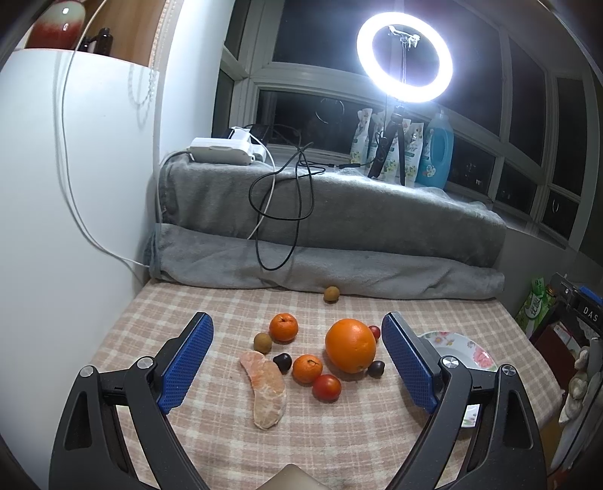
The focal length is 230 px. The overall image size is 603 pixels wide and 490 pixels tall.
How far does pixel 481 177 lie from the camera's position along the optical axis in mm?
1115

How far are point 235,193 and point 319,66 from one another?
926 millimetres

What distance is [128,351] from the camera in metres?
0.237

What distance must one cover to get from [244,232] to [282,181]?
121 millimetres

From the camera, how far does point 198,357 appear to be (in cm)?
9.0

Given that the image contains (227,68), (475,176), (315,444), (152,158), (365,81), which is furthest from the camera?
(475,176)

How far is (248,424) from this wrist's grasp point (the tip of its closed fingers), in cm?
17.3

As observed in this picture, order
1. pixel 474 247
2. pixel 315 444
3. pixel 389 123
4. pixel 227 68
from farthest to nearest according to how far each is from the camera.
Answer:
1. pixel 227 68
2. pixel 389 123
3. pixel 474 247
4. pixel 315 444

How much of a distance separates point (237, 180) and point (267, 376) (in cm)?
31.3

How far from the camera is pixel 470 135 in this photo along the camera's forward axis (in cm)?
97.0

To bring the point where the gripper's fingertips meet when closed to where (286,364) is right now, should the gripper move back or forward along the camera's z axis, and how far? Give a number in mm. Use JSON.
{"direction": "forward", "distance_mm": 135}

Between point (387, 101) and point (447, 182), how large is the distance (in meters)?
0.946

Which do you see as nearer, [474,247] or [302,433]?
[302,433]

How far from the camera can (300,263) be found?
40.4 centimetres

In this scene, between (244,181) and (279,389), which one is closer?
(279,389)

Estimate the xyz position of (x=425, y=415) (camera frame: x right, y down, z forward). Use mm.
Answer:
(164, 210, 207)

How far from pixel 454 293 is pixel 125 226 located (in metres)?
0.669

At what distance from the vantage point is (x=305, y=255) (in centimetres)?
41.3

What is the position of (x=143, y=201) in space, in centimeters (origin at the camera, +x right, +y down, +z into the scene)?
(-28.3, -9.0, 35.3)

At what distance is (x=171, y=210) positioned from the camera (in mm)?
399

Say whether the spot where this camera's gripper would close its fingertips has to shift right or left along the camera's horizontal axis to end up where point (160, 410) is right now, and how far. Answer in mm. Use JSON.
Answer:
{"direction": "left", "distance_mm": 43}

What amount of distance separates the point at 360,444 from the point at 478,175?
5.272 ft

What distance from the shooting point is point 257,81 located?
0.878m

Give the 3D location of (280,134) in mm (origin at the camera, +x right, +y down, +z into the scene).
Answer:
(-85, -578, 1052)

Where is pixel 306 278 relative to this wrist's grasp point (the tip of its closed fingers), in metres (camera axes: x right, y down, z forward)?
(0.016, 0.014, 0.280)

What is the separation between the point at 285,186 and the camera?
15.40 inches

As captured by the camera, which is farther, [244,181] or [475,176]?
[475,176]
